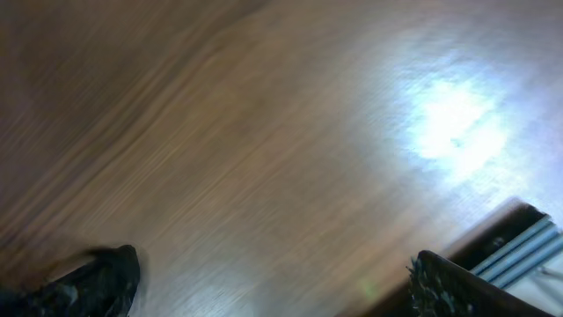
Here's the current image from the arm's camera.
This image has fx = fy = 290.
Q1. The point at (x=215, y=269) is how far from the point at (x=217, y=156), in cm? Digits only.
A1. 11.8

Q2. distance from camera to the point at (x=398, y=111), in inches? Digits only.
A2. 9.5

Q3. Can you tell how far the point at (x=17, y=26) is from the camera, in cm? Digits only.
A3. 19.1

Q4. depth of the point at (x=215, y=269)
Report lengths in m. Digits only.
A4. 0.279

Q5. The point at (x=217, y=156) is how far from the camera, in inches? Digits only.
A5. 9.4

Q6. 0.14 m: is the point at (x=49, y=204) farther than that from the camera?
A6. Yes

